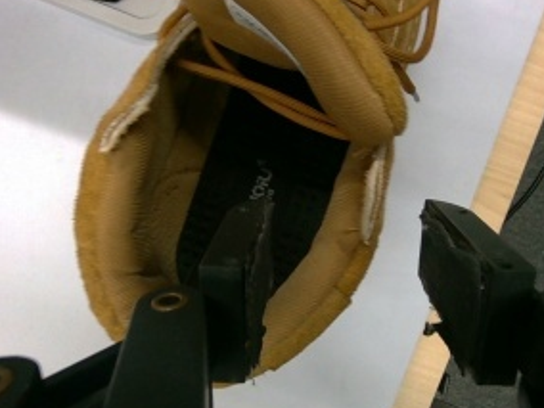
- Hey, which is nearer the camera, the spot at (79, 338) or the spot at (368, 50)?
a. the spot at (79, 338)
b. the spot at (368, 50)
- b
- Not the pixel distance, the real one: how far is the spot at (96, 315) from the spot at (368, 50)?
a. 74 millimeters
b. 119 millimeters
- b
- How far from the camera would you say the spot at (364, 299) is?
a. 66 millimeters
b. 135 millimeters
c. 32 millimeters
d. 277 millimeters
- d
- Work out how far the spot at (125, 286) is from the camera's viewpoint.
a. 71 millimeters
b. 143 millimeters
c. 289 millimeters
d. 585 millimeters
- b
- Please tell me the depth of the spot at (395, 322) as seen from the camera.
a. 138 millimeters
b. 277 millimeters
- b
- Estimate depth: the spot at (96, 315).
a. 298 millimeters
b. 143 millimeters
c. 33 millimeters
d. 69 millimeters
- b
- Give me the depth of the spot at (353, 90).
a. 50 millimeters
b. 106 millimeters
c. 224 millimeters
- b
